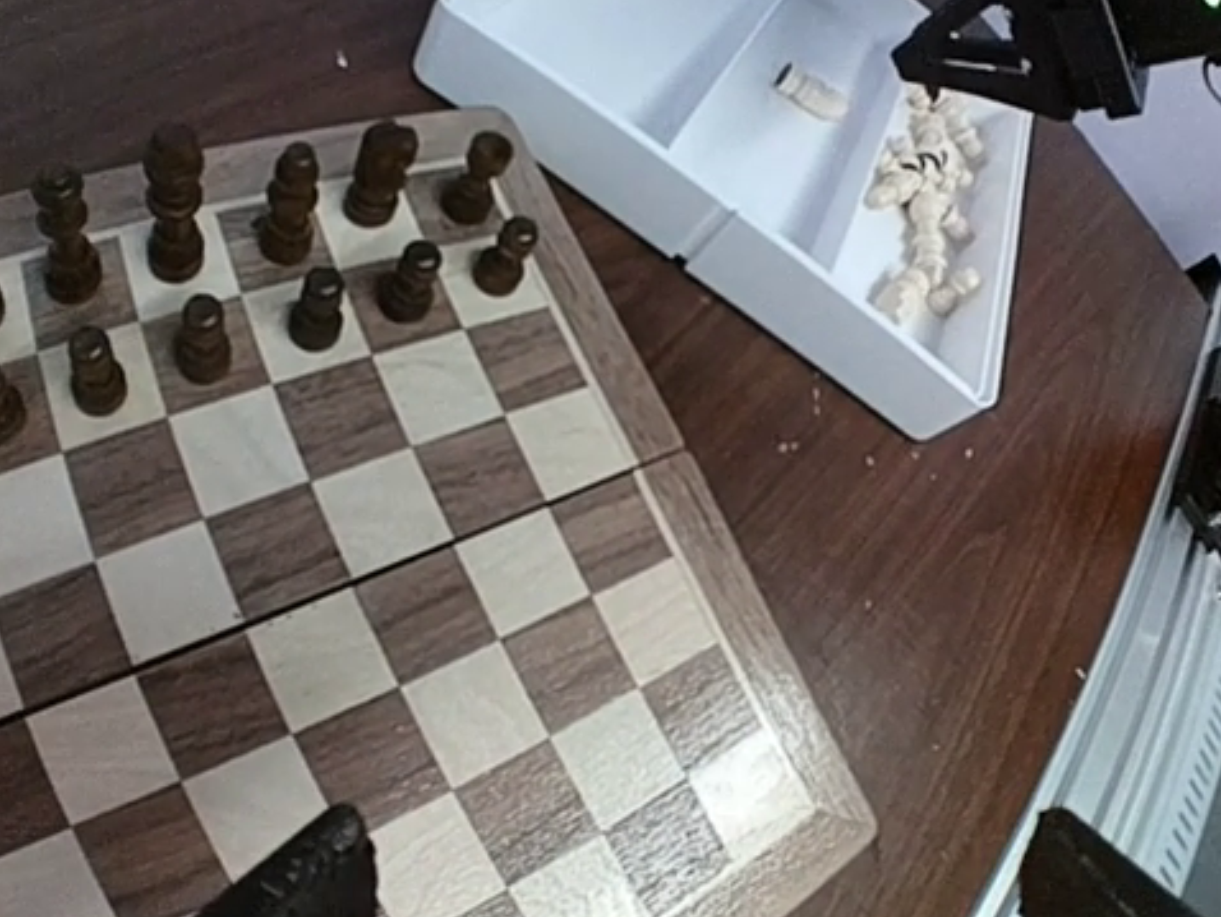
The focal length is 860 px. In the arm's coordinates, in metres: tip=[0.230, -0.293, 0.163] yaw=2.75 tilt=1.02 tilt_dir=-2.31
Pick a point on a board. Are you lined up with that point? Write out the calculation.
Board: pixel (417, 573)
Where the gripper would land if it went straight down: (456, 846)
Offset right in the picture ~ -0.018 m
Offset up in the picture ~ 0.069 m
Picture right, in the arm's axes = (cos(yaw), sin(yaw)) = (cos(2.75), sin(2.75)) = (-0.924, 0.382)
Picture up, in the arm's axes = (-sin(yaw), cos(yaw)) = (-0.382, -0.924)
Move = offset right * picture right + offset up * picture up = -0.018 * (-0.924, 0.382) + 0.069 * (-0.382, -0.924) = (-0.010, -0.071) m
New position = tip + move = (0.230, -0.293) + (-0.010, -0.071) = (0.220, -0.364) m
Distance to move = sqrt((-0.010)**2 + (-0.071)**2) = 0.072 m
Lined up (within 0.02 m)? 0.072 >= 0.02, so no
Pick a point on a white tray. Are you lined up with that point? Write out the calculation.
White tray: pixel (632, 29)
Where the gripper would land if it went straight down: (456, 846)
Offset right in the picture ~ 0.036 m
Offset up in the picture ~ 0.348 m
Picture right, in the arm's axes = (cos(yaw), sin(yaw)) = (cos(2.75), sin(2.75)) = (-0.924, 0.382)
Picture up, in the arm's axes = (-sin(yaw), cos(yaw)) = (-0.382, -0.924)
Move = offset right * picture right + offset up * picture up = 0.036 * (-0.924, 0.382) + 0.348 * (-0.382, -0.924) = (-0.166, -0.308) m
New position = tip + move = (0.230, -0.293) + (-0.166, -0.308) = (0.064, -0.601) m
Distance to move = sqrt((-0.166)**2 + (-0.308)**2) = 0.350 m
Lined up (within 0.02 m)? 0.350 >= 0.02, so no
